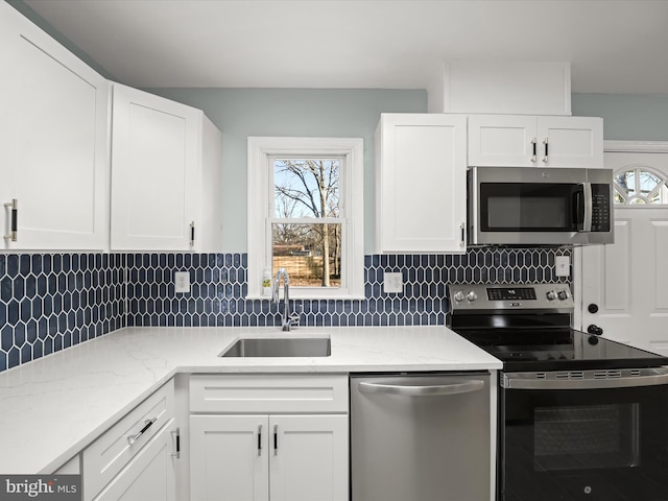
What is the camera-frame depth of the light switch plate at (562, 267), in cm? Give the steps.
Opposite edges: (562, 255), (562, 277)
Real span across the line of sight ≈ 13.7 cm
Apparent span = 277 − 255 = 22 px
Focal length ≈ 400 px
Depth = focal length × real span / apparent span = 400 × 13.7 / 22 = 249.1 cm
